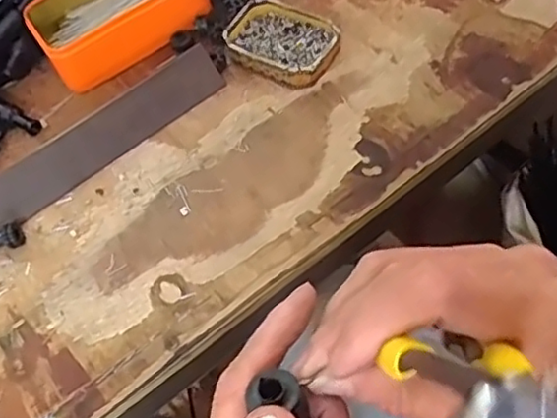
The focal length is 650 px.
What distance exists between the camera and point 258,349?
0.237m

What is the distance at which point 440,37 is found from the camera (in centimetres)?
51.1

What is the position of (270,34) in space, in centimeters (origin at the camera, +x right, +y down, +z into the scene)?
(-0.7, -14.3, 52.9)

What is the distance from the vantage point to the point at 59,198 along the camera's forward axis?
48.7 centimetres

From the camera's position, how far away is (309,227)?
0.447 meters

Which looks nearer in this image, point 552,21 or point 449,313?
point 449,313

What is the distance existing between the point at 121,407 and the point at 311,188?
194 millimetres

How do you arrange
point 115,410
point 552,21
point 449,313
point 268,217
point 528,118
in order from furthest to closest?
point 528,118
point 552,21
point 268,217
point 115,410
point 449,313

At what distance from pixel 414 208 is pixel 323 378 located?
3.301ft

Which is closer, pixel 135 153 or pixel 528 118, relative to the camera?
pixel 135 153

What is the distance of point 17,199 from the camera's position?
0.476 meters

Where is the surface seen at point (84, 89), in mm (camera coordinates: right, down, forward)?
(-161, -99, 532)

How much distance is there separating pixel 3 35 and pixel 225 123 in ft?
0.663

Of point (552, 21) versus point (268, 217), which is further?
point (552, 21)

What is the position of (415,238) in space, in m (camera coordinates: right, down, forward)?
(0.257, 0.055, 1.215)

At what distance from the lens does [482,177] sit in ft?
3.855

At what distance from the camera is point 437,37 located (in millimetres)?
511

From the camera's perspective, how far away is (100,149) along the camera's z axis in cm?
49.7

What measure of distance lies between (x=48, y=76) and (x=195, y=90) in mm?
135

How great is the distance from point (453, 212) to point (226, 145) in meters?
0.800

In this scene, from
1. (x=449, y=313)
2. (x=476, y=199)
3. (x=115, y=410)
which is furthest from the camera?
(x=476, y=199)

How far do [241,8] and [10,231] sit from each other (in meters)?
0.255

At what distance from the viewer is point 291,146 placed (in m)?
0.485
